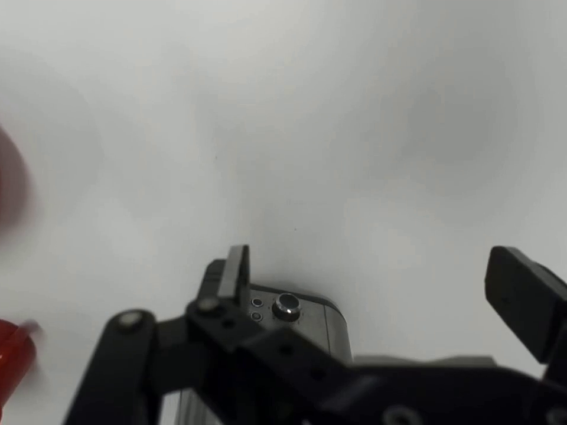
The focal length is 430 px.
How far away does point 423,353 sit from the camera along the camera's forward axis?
0.485 metres

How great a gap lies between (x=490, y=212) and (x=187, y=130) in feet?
0.959

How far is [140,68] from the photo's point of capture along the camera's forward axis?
36.0cm

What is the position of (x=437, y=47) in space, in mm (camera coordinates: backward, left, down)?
(-352, -125, -134)

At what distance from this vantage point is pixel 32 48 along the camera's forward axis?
35.5cm

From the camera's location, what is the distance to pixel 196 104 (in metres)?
0.372

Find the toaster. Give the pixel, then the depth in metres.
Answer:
(313, 321), 0.408 metres

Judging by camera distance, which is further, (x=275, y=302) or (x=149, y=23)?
(x=275, y=302)

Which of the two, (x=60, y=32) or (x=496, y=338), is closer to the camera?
(x=60, y=32)

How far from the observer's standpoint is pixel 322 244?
0.427m

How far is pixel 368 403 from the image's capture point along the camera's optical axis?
0.075m

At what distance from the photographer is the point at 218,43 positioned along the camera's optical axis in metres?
0.352

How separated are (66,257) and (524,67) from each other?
456 mm

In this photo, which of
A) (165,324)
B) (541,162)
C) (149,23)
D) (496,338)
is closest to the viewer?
(165,324)

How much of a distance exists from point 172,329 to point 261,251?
1.045ft

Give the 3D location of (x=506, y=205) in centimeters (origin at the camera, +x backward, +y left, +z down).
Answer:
(-41.0, -21.1, -0.7)

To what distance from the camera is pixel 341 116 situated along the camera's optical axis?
375 mm

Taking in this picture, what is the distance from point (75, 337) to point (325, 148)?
1.124ft
